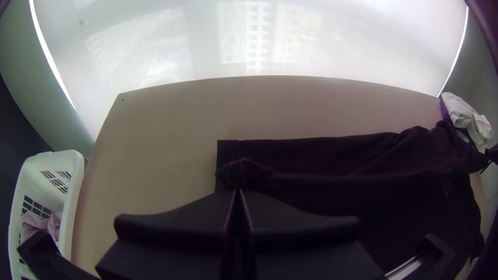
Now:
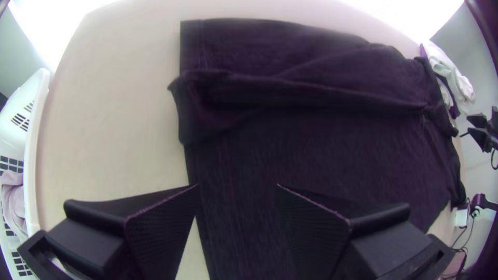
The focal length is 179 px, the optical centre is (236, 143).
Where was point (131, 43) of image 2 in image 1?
[168, 158]
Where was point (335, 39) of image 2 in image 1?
[365, 146]
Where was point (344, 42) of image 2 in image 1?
[374, 147]
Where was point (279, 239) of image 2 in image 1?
out of view
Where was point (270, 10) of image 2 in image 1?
[303, 120]
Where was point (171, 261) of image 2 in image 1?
on the gripper
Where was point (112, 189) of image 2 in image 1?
out of view
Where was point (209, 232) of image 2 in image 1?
out of view
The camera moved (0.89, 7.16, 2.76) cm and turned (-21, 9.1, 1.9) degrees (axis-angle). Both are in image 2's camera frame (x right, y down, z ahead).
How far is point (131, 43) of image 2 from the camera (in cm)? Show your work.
Match in image 1: (168, 158)
Lens distortion: too large to triangulate
Depth ≈ 17.4 cm
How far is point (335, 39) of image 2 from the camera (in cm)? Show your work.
Match in image 1: (365, 146)
Lens distortion: too large to triangulate
Depth ≈ 20.7 cm
